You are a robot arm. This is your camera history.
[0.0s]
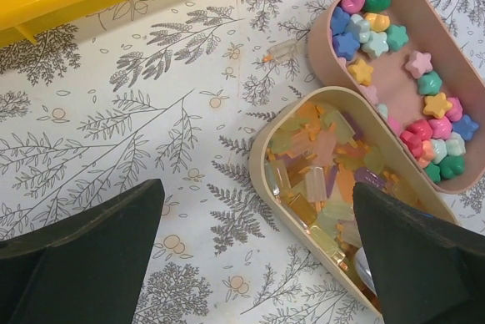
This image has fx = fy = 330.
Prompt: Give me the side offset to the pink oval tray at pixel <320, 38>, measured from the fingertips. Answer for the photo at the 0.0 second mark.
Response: 4.5 cm right

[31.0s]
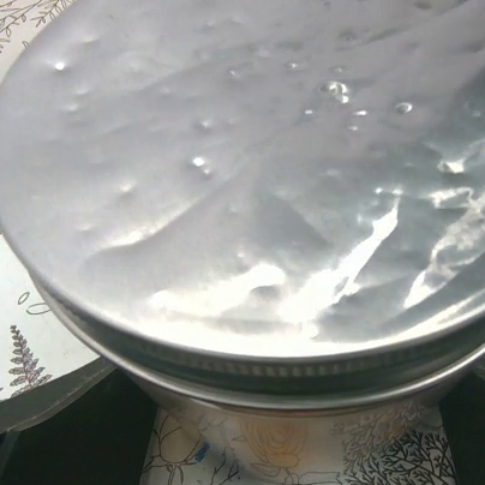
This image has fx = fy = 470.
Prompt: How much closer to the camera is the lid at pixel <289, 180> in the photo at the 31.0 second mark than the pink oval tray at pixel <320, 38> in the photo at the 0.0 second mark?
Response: 18.0 cm

